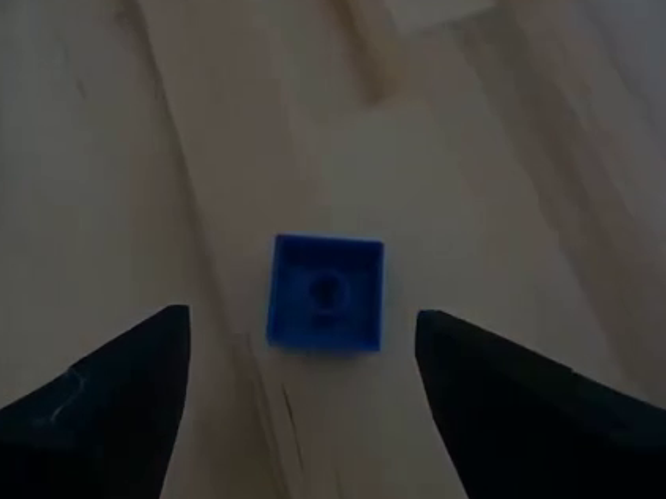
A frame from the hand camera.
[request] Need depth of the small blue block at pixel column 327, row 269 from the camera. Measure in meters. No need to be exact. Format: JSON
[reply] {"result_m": 0.16}
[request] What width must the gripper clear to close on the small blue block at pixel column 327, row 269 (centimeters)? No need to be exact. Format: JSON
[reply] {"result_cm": 3}
